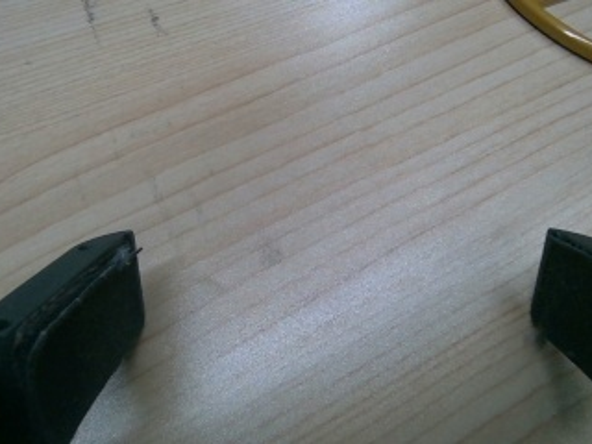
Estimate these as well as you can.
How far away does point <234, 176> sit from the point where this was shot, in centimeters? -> 15 cm
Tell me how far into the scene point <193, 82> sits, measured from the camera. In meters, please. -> 0.17 m
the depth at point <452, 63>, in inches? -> 7 in
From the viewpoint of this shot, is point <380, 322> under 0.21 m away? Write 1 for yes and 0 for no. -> 1
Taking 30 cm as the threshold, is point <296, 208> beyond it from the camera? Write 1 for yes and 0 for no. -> 0
